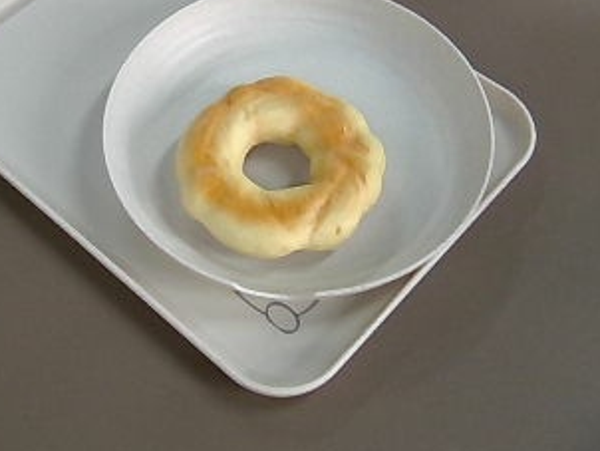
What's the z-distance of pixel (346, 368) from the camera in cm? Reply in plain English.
Its depth is about 43.5 cm.

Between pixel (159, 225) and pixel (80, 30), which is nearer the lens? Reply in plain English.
Pixel (159, 225) is the nearer one.

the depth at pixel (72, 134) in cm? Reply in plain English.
Looks like 49.6 cm.

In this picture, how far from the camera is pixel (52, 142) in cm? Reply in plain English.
Close to 49.3 cm.

